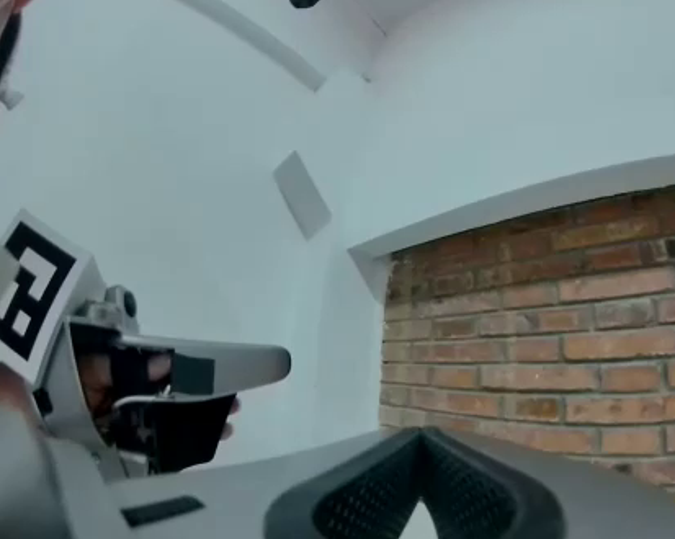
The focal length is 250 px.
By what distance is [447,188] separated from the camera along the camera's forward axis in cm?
48.4

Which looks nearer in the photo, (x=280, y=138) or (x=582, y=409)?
(x=582, y=409)

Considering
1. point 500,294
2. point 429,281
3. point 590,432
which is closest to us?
point 590,432

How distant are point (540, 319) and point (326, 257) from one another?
1.788 ft

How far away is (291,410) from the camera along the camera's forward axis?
1.939ft

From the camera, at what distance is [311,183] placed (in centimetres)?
71.0

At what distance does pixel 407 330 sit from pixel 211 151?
75.6cm

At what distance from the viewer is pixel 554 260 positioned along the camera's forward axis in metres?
0.37

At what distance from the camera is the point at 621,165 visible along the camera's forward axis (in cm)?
21.2

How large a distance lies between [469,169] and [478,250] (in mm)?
200

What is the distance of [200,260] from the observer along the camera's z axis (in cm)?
63.0

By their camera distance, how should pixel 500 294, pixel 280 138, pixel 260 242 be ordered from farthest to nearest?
pixel 280 138, pixel 260 242, pixel 500 294

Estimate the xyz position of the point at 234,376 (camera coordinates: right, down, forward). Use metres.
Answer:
(-0.048, 0.046, 0.107)

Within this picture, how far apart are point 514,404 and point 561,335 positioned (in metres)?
0.17

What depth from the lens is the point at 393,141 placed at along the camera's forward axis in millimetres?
709

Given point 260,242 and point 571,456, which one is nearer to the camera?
point 571,456

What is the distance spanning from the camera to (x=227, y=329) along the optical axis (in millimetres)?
621

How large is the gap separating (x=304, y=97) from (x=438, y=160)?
2.366ft

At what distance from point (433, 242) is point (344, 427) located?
55.6 cm

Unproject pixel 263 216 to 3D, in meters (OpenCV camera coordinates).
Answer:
(-0.218, -0.155, 0.755)

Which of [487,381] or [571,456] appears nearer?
[571,456]

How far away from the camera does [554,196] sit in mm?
337

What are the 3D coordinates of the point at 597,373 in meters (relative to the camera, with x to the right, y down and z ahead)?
(0.435, 0.173, 0.241)
